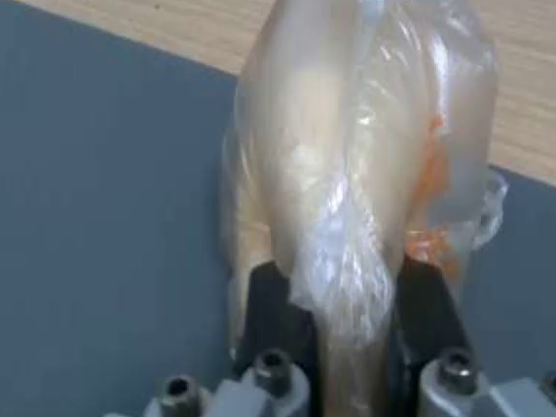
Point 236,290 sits 12.4 cm from the camera.
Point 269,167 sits 11.3 cm from the camera.
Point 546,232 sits 14.5 cm from the camera.
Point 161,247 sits 13.9 cm from the camera.
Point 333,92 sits 10.9 cm from the camera.
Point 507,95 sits 19.0 cm from the camera.
